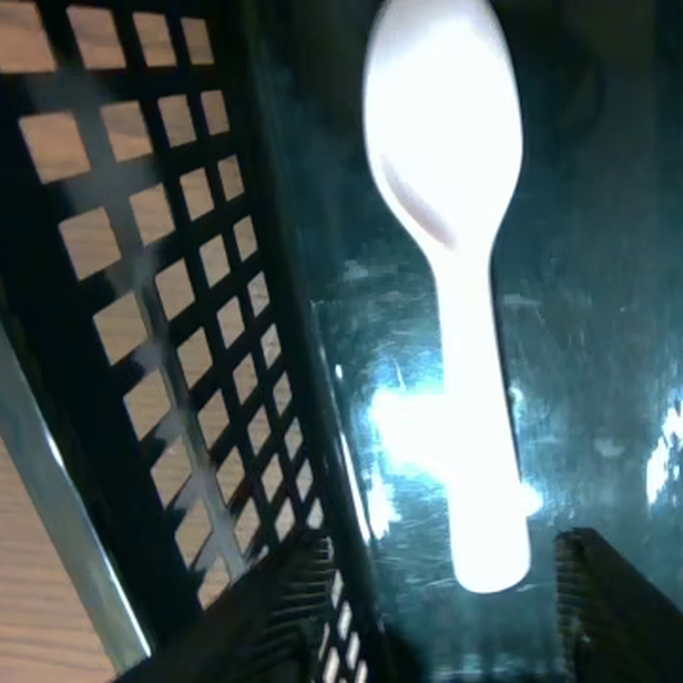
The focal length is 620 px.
- Suppose the white handle moved straight down the image without any sideways drift. Would it end up in the left half of the frame?
- no
- If the white handle were pushed a little toward the right edge of the frame, would it get farther from the centre?
- yes
